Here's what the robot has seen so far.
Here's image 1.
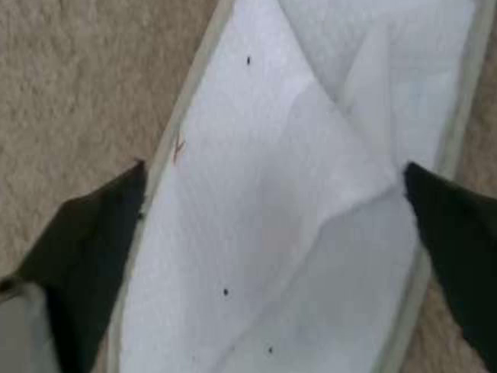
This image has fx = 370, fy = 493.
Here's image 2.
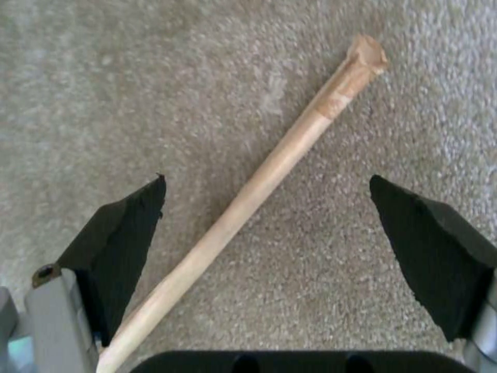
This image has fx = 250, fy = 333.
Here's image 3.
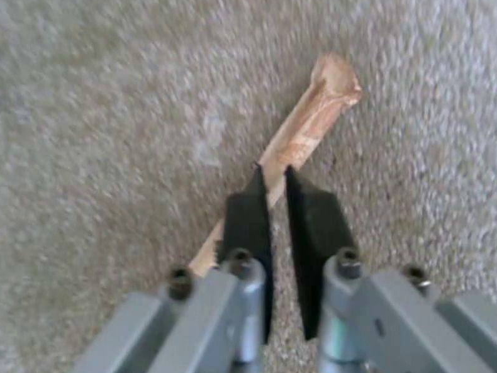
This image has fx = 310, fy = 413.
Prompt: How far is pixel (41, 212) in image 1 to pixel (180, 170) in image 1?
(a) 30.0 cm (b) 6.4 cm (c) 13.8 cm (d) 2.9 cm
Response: b

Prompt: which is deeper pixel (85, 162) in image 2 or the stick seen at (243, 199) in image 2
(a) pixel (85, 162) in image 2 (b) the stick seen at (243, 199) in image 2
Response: a

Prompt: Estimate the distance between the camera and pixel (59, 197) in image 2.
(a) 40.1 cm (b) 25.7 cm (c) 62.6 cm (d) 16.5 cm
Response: d

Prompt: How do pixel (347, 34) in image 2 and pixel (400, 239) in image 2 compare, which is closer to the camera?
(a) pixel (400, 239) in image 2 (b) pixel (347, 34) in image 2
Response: a

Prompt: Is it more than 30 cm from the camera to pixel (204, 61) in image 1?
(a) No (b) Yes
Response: a

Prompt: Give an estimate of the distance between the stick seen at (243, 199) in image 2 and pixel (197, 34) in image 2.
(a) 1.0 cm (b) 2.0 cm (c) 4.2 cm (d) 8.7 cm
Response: d

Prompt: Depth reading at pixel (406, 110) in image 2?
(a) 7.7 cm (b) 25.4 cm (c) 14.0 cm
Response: c

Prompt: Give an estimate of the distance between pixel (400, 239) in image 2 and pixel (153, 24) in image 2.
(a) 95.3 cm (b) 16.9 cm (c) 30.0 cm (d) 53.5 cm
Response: b

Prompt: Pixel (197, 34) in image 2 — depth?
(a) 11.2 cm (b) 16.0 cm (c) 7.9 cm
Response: b

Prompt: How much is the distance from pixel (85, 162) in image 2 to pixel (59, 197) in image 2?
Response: 2.5 cm

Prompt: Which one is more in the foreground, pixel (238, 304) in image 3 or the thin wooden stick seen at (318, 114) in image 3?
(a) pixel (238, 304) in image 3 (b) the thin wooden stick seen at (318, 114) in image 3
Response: a

